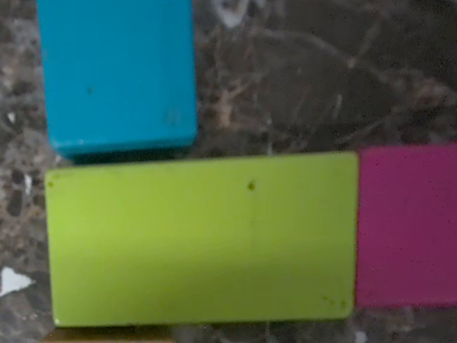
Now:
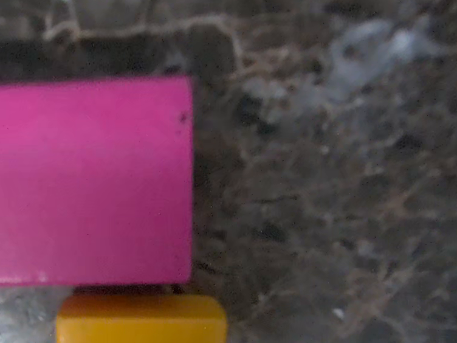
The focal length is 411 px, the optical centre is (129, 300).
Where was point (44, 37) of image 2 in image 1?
out of view
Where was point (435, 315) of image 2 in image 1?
out of view
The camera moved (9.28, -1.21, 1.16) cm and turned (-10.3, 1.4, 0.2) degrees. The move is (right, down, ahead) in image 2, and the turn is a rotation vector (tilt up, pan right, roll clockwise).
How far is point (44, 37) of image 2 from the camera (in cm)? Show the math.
Same point in image 1: out of view, so can't triangulate
Depth by eye ≈ 7.1 cm
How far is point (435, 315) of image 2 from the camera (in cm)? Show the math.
Same point in image 1: out of view, so can't triangulate
Depth by eye ≈ 8.3 cm
